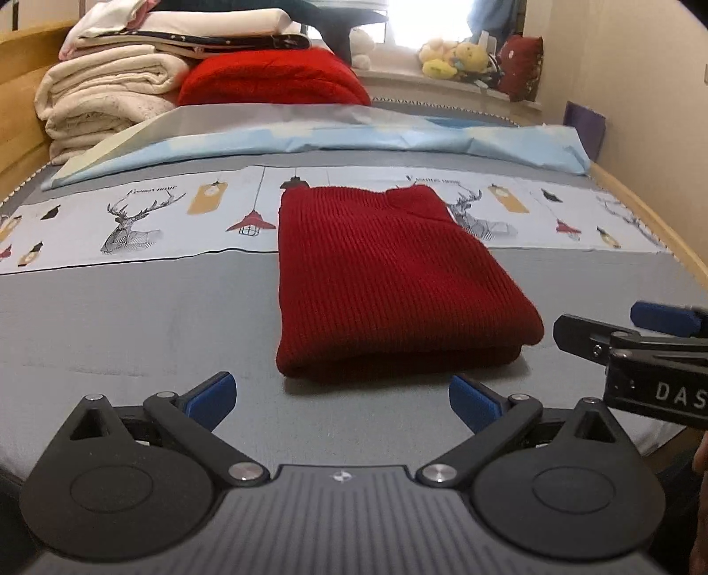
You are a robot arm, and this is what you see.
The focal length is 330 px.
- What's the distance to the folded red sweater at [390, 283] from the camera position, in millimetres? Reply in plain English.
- The camera is separated from the folded red sweater at [390, 283] by 286 mm.
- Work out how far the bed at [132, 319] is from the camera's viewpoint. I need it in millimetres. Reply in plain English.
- From the lens, the bed at [132, 319] is about 351 mm away.
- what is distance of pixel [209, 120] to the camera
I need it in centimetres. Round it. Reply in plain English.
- From where the picture was taken, pixel [209, 120] is about 79 cm away.
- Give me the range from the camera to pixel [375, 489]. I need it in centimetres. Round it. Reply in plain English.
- From the viewpoint of this photo, pixel [375, 489] is 6 cm away.
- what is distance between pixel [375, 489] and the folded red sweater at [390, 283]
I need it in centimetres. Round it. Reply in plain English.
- As the crow flies, pixel [375, 489] to the folded red sweater at [390, 283] is 24 cm.
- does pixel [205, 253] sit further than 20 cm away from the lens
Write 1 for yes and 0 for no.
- 1
